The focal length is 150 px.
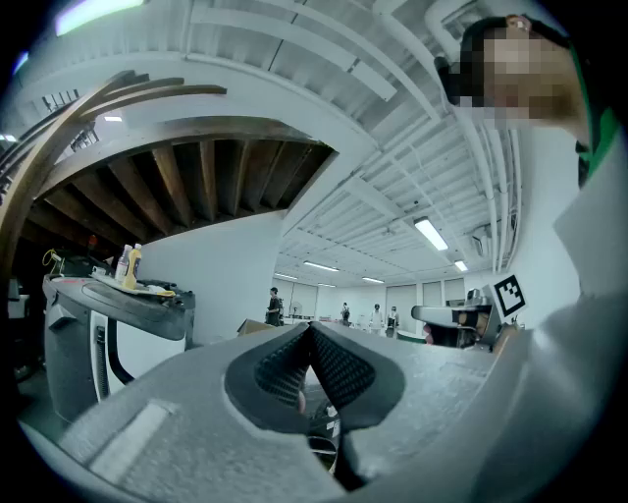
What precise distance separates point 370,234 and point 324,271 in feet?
9.359

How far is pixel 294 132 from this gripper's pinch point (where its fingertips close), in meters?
1.233

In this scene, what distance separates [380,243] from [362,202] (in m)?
1.500

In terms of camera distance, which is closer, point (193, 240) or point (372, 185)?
point (193, 240)

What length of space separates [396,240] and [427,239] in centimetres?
69.5

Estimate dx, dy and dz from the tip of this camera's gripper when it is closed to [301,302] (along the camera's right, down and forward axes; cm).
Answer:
(-42.4, 214.0, 587.8)

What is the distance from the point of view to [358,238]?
3.025m

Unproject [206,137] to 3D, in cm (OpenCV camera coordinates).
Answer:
(-58.4, -62.7, 60.1)

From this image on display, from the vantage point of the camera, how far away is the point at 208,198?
1.165 m

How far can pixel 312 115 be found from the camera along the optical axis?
2.727ft

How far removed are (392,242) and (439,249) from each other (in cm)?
101.1

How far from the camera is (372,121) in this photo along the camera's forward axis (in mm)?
885

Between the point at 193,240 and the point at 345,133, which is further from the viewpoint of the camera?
the point at 193,240

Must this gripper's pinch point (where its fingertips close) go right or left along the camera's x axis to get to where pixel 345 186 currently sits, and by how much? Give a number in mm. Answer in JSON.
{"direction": "right", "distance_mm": 351}

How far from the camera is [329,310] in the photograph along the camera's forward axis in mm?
6032

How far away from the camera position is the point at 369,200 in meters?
1.675

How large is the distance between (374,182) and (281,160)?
1138 mm

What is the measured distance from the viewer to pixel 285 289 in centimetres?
581.5

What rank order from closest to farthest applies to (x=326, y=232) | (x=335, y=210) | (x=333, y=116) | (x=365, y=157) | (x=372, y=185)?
(x=333, y=116)
(x=365, y=157)
(x=372, y=185)
(x=335, y=210)
(x=326, y=232)

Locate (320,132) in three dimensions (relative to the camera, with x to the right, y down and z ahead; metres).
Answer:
(0.066, -0.891, 0.950)

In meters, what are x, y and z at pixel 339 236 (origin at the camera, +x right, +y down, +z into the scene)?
(0.592, -0.291, 3.166)

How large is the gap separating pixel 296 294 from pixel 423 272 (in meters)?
4.851

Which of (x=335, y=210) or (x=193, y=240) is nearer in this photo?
(x=193, y=240)

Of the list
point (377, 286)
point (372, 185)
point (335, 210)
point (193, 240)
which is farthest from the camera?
point (377, 286)

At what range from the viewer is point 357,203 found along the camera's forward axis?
82.05 inches

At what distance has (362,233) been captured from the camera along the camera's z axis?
9.308 ft

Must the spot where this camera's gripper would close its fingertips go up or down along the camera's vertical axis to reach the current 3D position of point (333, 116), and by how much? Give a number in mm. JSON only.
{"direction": "up", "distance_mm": 981}
